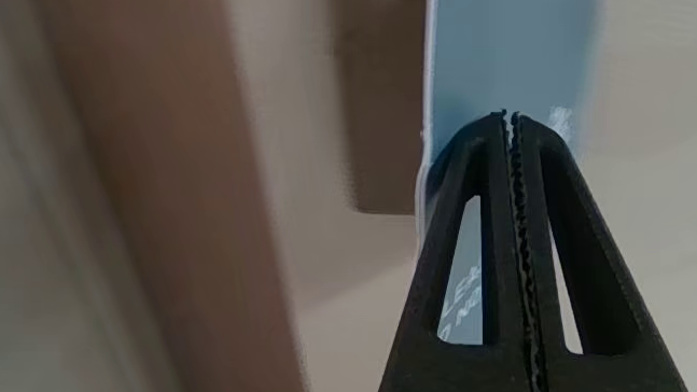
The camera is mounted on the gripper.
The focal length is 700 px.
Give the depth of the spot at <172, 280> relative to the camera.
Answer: 77 cm
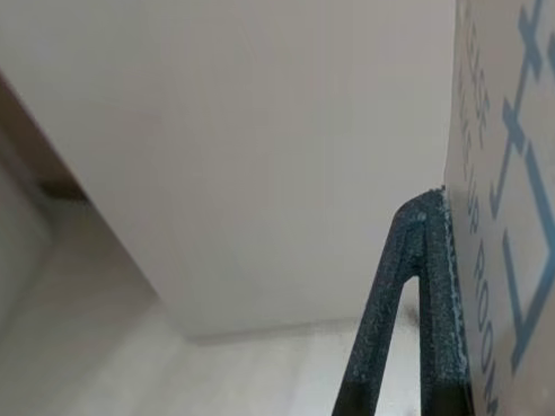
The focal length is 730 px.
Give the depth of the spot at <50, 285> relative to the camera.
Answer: 112 cm
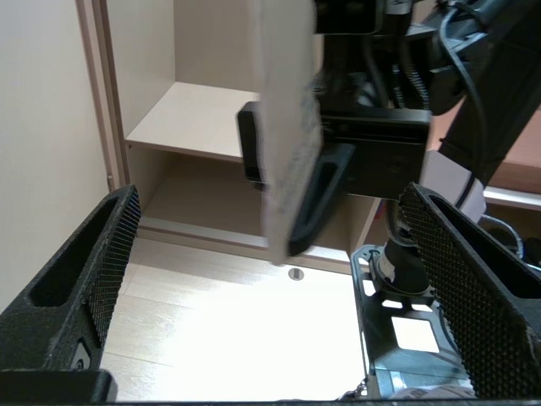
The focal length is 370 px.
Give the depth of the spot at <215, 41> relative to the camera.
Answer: 133 cm
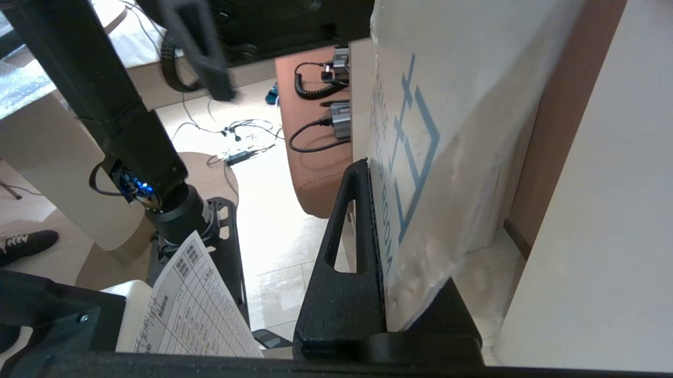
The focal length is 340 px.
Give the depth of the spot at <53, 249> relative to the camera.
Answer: 146 cm
